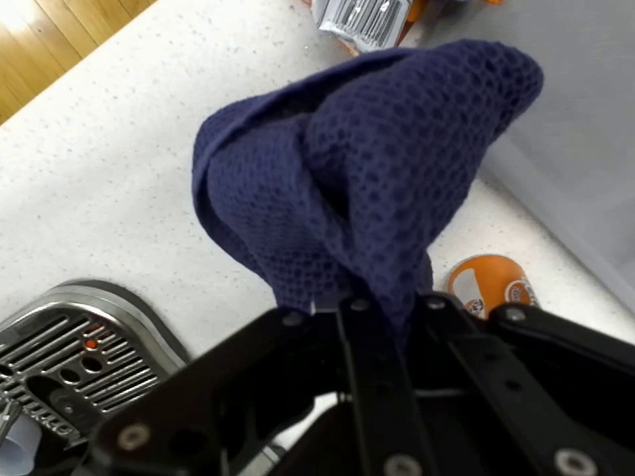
further back: the spot at (121, 358) or the spot at (435, 399):
the spot at (121, 358)
the spot at (403, 326) observed depth:
5.2 in
depth reading for the spot at (499, 112):
6.0 in
lens-to-spot at (145, 285) distance:
16.4 in
the spot at (404, 196) to the spot at (121, 358) straight line:
14.0 in
farther target (the spot at (203, 301), the spot at (404, 196)):
the spot at (203, 301)
